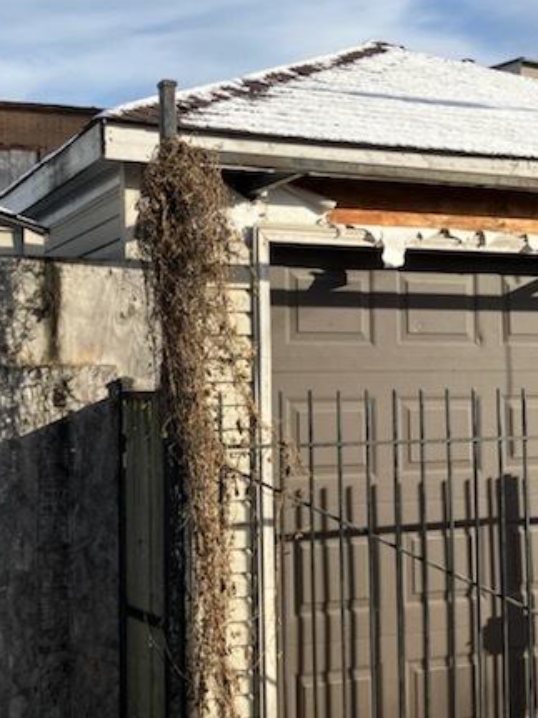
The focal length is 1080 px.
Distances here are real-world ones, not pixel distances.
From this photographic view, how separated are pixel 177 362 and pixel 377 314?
78.4 inches

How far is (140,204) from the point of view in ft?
14.9

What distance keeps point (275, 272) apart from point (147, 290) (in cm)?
115

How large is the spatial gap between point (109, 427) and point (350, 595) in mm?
1637

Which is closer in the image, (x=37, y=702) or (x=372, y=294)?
(x=37, y=702)

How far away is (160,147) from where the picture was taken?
454cm

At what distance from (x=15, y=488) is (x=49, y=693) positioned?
36.7 inches

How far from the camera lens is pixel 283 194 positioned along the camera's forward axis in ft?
18.6

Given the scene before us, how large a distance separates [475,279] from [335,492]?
1533 millimetres

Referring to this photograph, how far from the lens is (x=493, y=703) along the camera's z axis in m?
6.17

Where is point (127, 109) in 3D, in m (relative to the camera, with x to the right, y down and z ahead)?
(-0.71, -1.26, 5.44)

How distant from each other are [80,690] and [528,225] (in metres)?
3.62

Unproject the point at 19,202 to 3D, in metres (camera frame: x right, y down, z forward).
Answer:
(-1.61, -1.01, 6.92)

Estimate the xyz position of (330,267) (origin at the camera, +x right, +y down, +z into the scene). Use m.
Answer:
(0.33, -0.50, 5.90)

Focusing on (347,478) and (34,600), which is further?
(347,478)

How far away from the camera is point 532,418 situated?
6.47m

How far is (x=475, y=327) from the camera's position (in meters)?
6.32

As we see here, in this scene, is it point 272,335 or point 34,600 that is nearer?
point 34,600

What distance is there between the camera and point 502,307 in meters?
6.39

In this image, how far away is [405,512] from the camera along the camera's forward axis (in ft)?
19.8

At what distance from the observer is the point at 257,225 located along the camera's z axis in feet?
18.3
